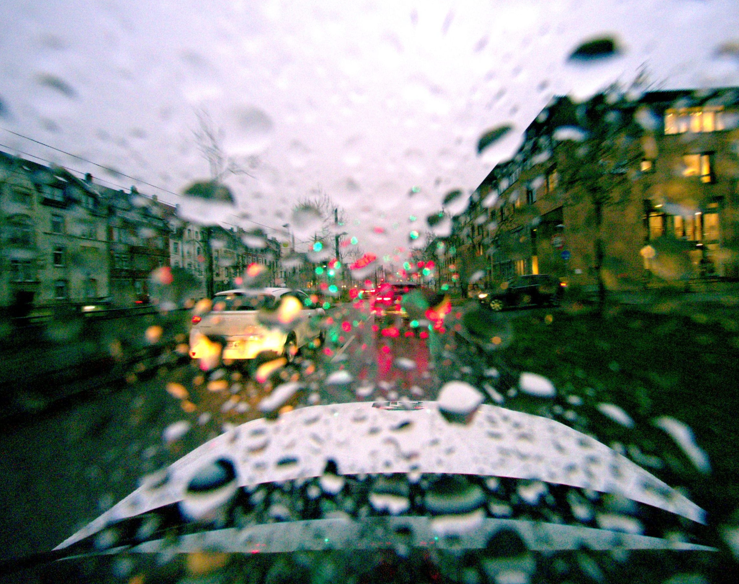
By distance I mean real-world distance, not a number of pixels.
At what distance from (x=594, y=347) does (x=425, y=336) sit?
4.75 m

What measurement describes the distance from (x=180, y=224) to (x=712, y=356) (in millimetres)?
67682

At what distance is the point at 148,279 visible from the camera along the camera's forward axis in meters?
49.7

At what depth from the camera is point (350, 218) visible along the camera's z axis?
76.4ft

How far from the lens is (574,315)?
909 centimetres

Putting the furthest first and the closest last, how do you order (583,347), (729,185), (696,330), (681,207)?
(681,207) > (729,185) > (696,330) > (583,347)

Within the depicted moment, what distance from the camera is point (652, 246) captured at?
79.9ft

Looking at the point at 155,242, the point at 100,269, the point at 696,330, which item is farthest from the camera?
the point at 155,242

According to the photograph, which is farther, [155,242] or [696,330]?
[155,242]

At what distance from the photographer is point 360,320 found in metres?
9.78

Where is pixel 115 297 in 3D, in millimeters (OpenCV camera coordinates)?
(-33192, 643, 43905)

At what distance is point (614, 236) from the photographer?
69.5ft

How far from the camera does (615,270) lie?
21200 mm

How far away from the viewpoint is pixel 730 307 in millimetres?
8616

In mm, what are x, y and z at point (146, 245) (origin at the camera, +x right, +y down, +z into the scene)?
(-33182, -6876, 49351)

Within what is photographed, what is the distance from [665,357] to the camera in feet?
15.0

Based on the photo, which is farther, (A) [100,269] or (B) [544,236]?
(A) [100,269]

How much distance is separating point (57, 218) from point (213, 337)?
153 ft

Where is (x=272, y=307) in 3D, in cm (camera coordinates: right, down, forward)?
(-166, 25, 557)

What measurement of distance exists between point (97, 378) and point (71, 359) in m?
0.44

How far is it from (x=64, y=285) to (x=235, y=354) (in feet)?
151

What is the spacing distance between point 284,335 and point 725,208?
31577 millimetres
